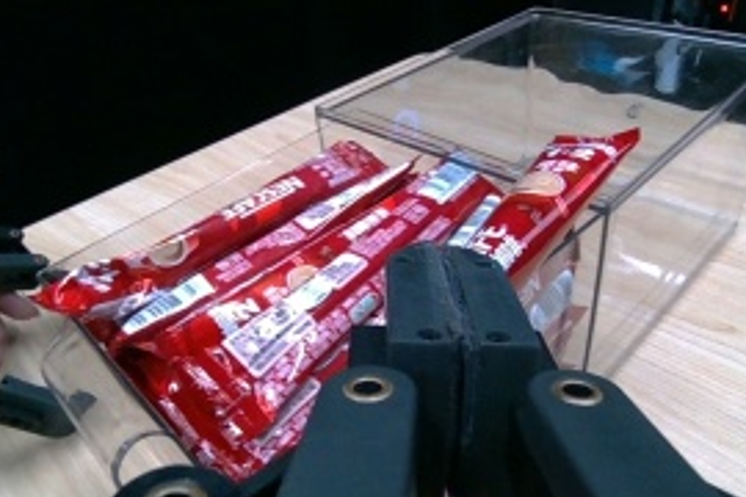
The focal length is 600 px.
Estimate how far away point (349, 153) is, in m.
0.277
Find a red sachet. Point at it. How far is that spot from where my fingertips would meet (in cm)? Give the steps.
Where the fingertips would meet: pixel (436, 310), depth ~ 11.2 cm
Red sachet: pixel (111, 283), depth ~ 20.9 cm
Forward = object depth - fingertip depth = 20.9 - 11.2 = 9.7 cm
Right of the fingertips ~ -10.5 cm
Down from the fingertips ~ -0.4 cm
Straight-line distance = sqrt(forward**2 + right**2 + down**2) = sqrt(9.7**2 + (-10.5)**2 + (-0.4)**2) = 14.3 cm
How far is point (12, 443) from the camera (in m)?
0.289
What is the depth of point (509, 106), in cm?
40.8
